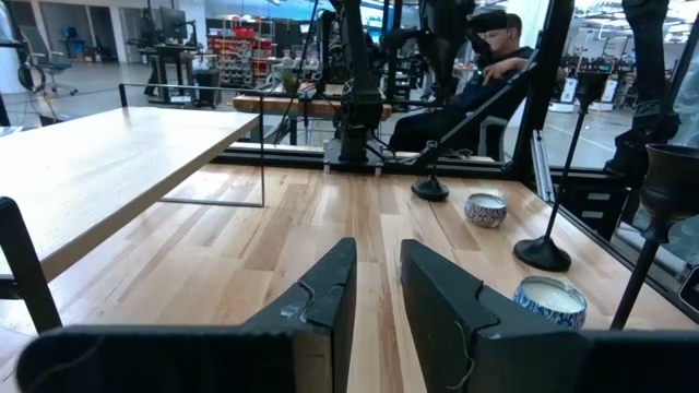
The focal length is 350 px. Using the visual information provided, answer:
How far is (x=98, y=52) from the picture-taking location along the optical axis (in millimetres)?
3648

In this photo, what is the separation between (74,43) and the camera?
11.672ft

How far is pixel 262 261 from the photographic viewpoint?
1.340ft

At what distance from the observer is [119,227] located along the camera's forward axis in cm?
21.9

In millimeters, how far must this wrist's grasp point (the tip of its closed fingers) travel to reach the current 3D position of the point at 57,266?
169

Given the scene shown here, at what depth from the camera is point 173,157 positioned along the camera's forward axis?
323mm

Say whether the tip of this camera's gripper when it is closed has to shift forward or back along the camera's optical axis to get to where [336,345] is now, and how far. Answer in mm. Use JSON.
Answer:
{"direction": "back", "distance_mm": 54}

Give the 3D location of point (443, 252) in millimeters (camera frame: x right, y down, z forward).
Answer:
(118, 68, 452)

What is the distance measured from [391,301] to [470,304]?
304 mm

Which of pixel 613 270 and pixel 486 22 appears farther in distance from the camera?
pixel 486 22

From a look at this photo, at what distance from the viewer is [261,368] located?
0.035 m

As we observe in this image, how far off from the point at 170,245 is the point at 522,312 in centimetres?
44.3

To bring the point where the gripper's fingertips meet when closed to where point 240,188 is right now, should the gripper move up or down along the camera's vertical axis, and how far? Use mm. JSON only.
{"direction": "up", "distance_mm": 39}

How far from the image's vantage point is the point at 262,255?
1.372 ft

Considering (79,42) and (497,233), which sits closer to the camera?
(497,233)

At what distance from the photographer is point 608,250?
0.476 metres

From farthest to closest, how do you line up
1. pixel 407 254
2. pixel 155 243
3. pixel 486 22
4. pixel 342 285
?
pixel 486 22, pixel 155 243, pixel 407 254, pixel 342 285

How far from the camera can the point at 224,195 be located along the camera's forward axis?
58.5cm

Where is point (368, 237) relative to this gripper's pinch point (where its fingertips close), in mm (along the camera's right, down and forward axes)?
(13, 32, 369)

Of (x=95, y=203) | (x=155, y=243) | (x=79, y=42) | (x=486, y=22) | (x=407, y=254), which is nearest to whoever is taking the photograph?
(x=407, y=254)

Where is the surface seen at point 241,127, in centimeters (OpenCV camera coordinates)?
(-14.3, -9.4, 46.0)

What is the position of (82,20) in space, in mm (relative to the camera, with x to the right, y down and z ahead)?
(-2701, -1801, 3511)

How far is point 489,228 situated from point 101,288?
1.621 feet

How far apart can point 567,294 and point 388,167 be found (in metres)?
0.470

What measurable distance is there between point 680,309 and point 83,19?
15.658 ft

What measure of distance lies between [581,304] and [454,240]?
6.75 inches

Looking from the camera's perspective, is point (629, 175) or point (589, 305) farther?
point (629, 175)
